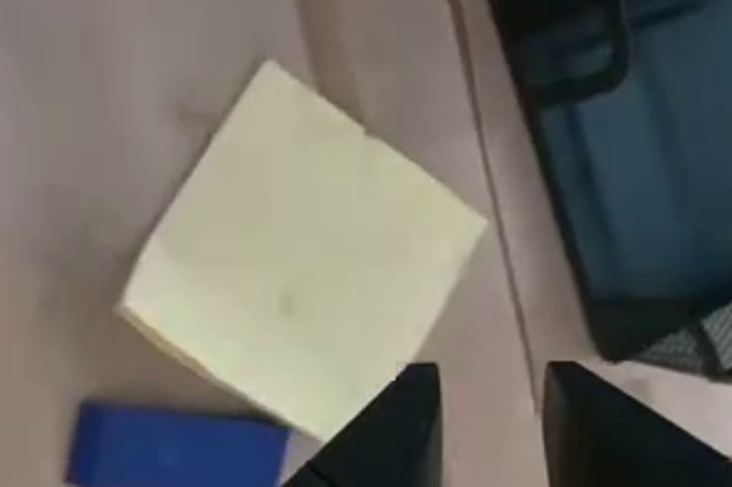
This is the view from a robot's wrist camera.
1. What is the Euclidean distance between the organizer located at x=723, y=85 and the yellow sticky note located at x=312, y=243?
That's roughly 14.8 centimeters.
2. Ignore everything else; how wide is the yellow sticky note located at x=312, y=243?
I'd say 7.5 centimeters.
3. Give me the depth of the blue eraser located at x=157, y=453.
The depth is 19.1 centimeters.
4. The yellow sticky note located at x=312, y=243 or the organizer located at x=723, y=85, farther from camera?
I think the organizer.
